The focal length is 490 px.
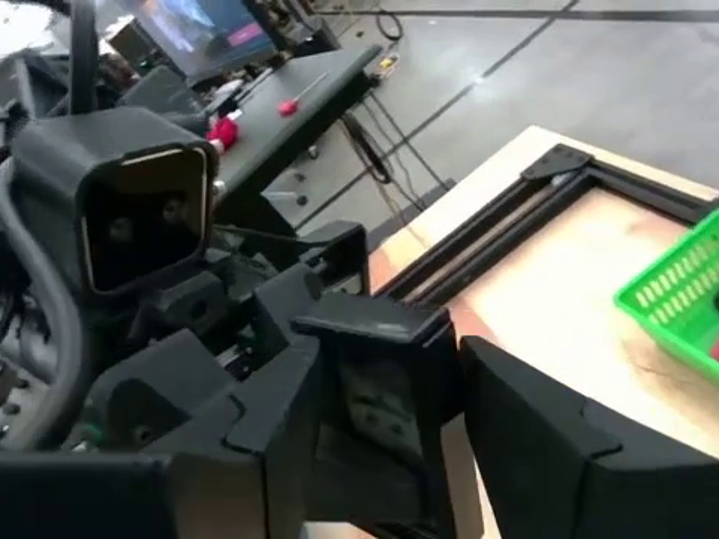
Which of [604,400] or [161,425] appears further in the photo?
[604,400]

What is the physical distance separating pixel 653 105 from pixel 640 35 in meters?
0.559

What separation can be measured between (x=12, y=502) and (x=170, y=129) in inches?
4.98

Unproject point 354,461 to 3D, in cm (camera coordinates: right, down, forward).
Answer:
(-0.1, 4.4, 11.0)

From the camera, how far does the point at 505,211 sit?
578 mm

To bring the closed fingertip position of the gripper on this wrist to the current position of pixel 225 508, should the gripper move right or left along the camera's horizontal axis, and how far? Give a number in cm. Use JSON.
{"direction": "left", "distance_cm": 2.0}

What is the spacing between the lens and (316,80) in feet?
3.123

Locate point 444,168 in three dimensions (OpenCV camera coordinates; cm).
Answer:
(40.0, -47.9, 231.9)

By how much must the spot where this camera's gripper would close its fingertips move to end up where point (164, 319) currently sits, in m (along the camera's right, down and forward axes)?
(-0.065, -0.004, 0.033)

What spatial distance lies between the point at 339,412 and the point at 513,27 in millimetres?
3168

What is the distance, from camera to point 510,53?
2.678 metres

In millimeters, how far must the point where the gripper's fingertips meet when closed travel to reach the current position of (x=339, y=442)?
24

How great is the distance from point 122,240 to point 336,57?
0.947 m

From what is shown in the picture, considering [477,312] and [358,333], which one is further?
[477,312]

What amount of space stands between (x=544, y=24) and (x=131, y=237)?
312.5 centimetres

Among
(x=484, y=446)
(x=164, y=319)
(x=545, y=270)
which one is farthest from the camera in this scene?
(x=545, y=270)

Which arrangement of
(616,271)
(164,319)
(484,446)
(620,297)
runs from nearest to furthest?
1. (484,446)
2. (164,319)
3. (620,297)
4. (616,271)

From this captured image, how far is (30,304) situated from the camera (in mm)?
182

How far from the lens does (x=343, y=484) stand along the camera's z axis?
0.370 feet

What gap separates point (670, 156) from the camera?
5.260 feet

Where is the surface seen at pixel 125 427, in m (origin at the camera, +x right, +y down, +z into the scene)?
(-0.056, 0.038, 0.114)

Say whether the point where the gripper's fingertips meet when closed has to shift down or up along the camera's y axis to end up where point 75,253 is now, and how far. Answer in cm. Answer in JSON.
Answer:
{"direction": "up", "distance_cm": 2.3}

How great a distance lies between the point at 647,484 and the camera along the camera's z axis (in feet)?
0.162

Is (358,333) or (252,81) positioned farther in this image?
(252,81)

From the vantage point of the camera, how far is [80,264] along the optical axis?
130mm

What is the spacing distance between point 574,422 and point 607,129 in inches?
82.41

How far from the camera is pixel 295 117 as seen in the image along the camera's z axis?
87.7 centimetres
